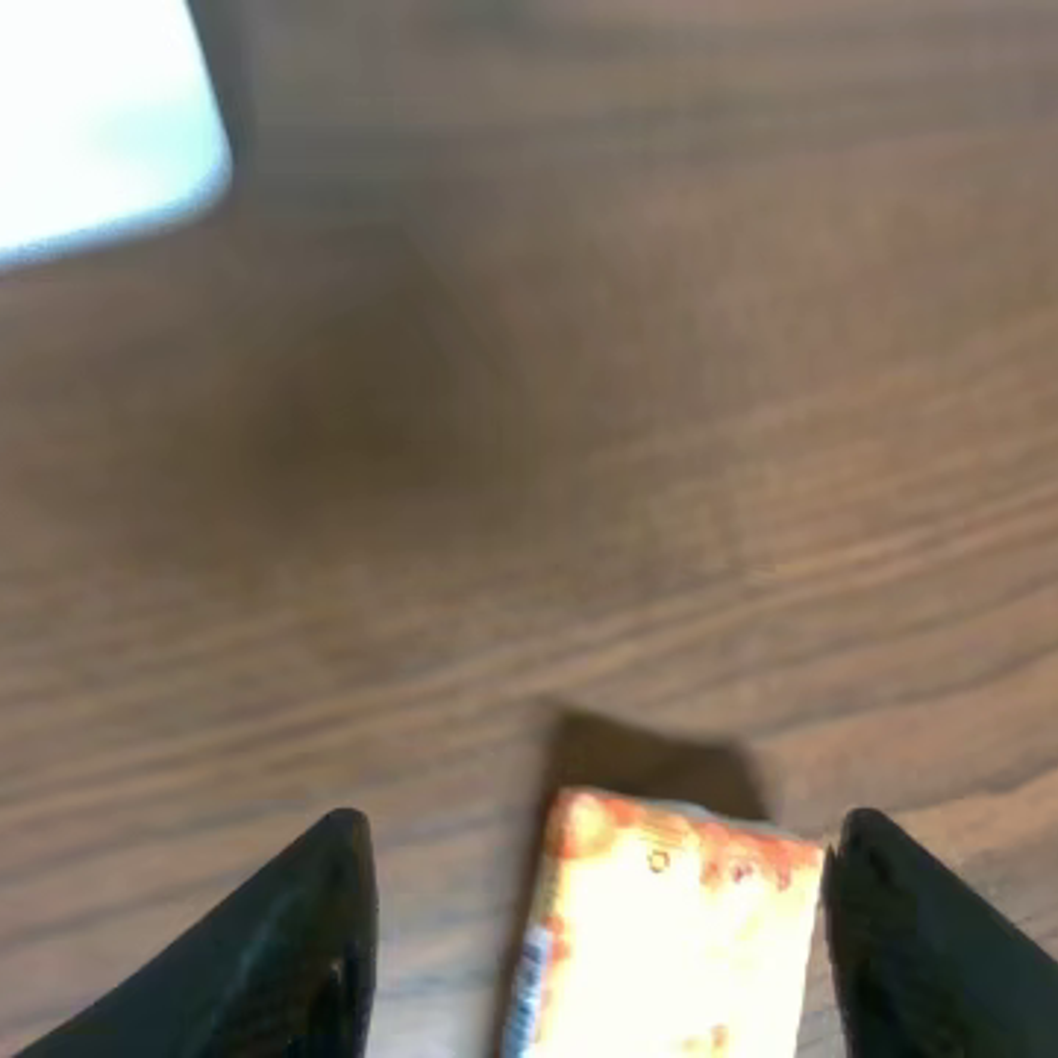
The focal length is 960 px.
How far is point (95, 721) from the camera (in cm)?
19.1
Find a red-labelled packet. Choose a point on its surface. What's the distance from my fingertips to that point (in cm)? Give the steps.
Where the fingertips would meet: pixel (584, 867), depth ≈ 9.5 cm
Red-labelled packet: pixel (662, 968), depth ≈ 17.8 cm
Forward = object depth − fingertip depth = 17.8 − 9.5 = 8.3 cm
Right of the fingertips ≈ 1.4 cm
Down from the fingertips ≈ 4.9 cm
Total distance = √(forward² + right² + down²) = √(8.3² + 1.4² + 4.9²) = 9.7 cm
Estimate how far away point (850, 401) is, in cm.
24.0
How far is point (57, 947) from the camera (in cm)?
18.2
